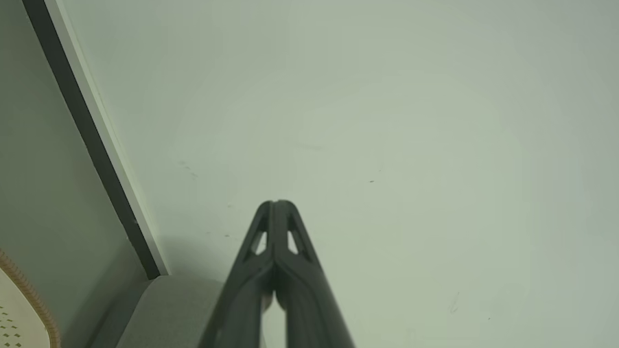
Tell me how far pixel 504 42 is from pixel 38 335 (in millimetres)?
788

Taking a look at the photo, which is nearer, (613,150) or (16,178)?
(16,178)

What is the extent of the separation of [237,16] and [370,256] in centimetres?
51.2

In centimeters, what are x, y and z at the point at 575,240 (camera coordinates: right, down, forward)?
(54.8, 13.8, 71.4)

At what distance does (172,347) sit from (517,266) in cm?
73.8

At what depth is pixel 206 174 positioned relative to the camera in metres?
0.670

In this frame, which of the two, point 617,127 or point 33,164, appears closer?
point 33,164

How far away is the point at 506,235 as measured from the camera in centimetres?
69.8

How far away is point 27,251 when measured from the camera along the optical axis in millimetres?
505

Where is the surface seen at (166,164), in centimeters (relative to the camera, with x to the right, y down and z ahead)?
(-29.0, -2.1, 65.2)

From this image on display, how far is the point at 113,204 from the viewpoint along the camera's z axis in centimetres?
70.5

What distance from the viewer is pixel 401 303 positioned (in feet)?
2.482

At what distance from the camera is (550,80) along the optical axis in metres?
0.586

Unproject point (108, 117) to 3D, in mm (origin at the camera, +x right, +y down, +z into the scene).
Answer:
(-381, -109, 596)

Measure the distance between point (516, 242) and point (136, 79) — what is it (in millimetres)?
806

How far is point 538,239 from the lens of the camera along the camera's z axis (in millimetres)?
708

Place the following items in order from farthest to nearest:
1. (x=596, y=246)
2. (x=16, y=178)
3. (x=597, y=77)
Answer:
(x=596, y=246), (x=597, y=77), (x=16, y=178)

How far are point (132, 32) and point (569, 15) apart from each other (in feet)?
2.252

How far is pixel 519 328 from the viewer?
2.729ft

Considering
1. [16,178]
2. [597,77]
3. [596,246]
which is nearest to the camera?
[16,178]

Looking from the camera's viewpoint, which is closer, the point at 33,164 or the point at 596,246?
the point at 33,164

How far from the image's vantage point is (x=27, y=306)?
0.326m

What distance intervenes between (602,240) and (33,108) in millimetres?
1138
